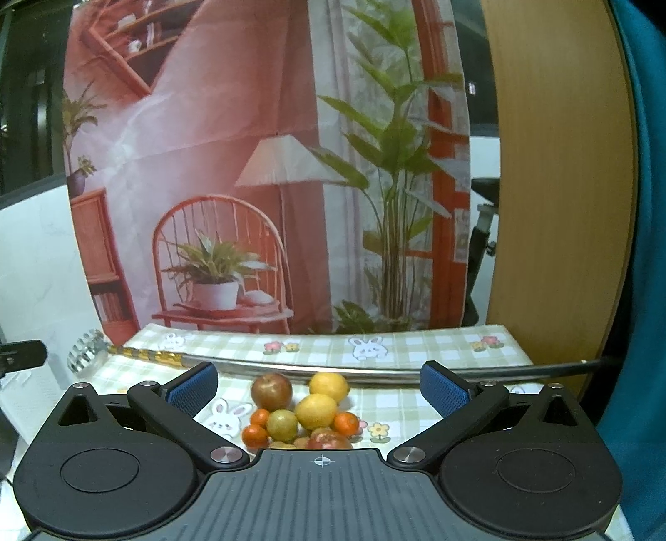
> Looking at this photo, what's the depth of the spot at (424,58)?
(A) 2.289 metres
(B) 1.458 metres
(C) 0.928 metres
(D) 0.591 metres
(D)
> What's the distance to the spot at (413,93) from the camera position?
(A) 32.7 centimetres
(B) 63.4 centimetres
(B)
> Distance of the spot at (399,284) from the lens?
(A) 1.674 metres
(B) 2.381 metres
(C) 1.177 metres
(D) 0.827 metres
(D)
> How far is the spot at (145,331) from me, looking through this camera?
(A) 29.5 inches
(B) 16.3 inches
(A)
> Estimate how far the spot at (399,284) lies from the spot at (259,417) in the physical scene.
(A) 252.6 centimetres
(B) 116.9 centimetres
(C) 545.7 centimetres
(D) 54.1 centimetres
(D)
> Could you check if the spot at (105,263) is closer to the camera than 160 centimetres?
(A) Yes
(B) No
(A)
